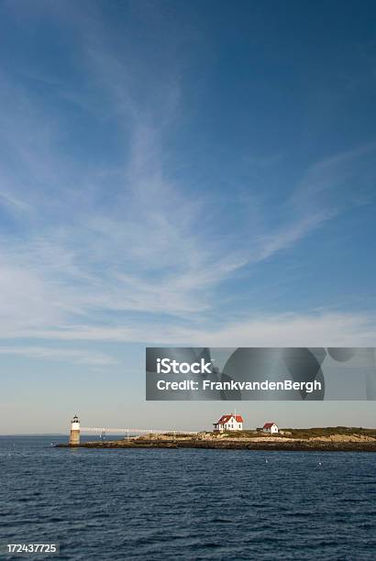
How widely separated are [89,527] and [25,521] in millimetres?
6657

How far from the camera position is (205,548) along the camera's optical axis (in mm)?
34156

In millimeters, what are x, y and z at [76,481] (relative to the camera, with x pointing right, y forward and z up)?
(-15839, 71250, -28614)

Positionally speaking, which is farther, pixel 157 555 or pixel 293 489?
pixel 293 489

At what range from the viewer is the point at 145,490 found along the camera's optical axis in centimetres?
6169

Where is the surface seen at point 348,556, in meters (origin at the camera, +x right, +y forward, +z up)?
(10.56, 32.88, -18.14)

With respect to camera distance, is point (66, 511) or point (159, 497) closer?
point (66, 511)

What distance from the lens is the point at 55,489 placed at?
210 ft

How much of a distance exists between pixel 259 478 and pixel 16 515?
134ft

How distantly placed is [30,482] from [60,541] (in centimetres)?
3919

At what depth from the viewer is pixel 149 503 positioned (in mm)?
51969

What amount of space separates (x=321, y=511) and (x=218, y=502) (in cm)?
1072

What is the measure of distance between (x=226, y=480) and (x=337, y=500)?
20.8 m

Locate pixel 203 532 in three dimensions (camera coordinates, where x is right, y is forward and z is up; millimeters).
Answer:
(1175, 38906, -19540)

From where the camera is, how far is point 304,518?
44.8 metres

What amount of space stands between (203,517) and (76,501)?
1555cm

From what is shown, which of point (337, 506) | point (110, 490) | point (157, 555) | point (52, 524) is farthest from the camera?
point (110, 490)

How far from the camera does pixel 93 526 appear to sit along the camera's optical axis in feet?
132

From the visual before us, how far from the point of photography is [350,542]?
36594mm

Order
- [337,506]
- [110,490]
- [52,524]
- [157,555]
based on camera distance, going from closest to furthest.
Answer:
[157,555], [52,524], [337,506], [110,490]

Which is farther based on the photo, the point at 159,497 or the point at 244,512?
the point at 159,497

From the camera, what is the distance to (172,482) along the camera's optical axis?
69.6 metres

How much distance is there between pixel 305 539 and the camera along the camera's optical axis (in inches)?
1460
